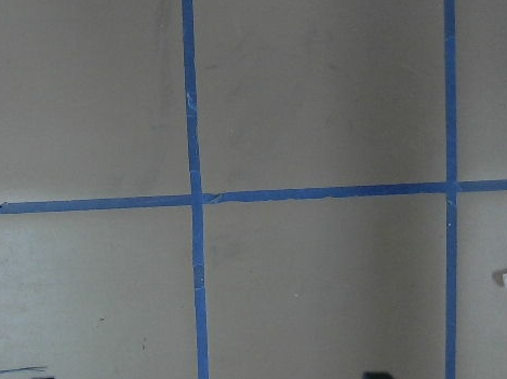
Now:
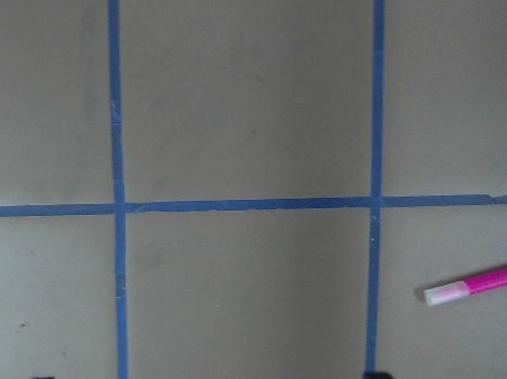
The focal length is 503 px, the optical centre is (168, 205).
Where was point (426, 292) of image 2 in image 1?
[505, 275]
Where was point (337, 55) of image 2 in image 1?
[411, 41]
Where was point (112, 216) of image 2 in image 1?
[190, 207]
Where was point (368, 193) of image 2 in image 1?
[443, 179]
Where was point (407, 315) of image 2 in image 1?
[485, 300]
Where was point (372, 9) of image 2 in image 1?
out of view
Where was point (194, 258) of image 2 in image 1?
[271, 247]
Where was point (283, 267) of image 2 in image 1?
[361, 254]
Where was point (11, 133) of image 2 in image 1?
[88, 127]
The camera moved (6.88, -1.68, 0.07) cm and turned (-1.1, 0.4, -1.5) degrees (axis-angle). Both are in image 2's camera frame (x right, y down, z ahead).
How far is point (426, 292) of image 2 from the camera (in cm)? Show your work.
In image 1: (505, 275)
Lens distortion: small
With the camera's turn undone = (505, 275) rotated by (1.1, -0.4, 1.5) degrees = (497, 274)
Parallax in x = 497 - 426 = 71 px
Pixels from centre = 497 - 168 = 329 px
Depth = (focal length * move right - pixels from centre * move ahead) / parallax = (503 * 6.88 - 329 * 0.07) / 71 = (3460.64 - 23.03) / 71 = 3437.61 / 71 = 48.4 cm
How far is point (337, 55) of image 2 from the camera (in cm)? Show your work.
In image 1: (411, 41)
Lens distortion: small
With the camera's turn undone = (411, 41) rotated by (1.1, -0.4, 1.5) degrees = (413, 37)
Parallax in x = 413 - 337 = 76 px
Pixels from centre = 413 - 168 = 245 px
Depth = (focal length * move right - pixels from centre * move ahead) / parallax = (503 * 6.88 - 245 * 0.07) / 76 = (3460.64 - 17.15) / 76 = 3443.49 / 76 = 45.3 cm
